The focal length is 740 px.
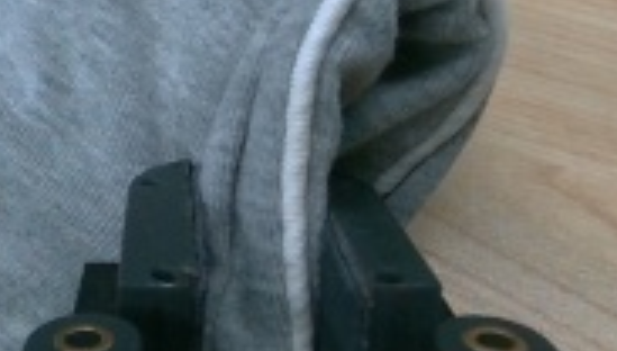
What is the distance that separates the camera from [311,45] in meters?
0.081

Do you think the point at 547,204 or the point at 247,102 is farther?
the point at 547,204

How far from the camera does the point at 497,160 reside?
0.129m

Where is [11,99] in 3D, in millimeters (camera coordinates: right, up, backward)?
(-38, 10, -90)

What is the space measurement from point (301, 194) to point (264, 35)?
0.021 meters

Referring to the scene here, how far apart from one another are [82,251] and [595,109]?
9.1 cm

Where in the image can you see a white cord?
[301,113]

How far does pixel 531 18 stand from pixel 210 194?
0.083 metres

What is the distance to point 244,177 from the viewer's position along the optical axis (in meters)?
0.083

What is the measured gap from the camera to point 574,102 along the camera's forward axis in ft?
0.440

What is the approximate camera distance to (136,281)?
2.65 inches

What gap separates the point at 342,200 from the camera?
8.4 cm

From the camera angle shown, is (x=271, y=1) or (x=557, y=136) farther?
(x=557, y=136)

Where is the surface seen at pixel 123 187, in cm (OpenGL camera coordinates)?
(-2.3, -0.1, -8.9)

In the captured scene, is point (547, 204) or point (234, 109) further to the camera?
point (547, 204)

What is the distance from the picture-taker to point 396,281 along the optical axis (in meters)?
0.070

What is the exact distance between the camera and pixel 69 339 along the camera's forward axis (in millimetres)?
63
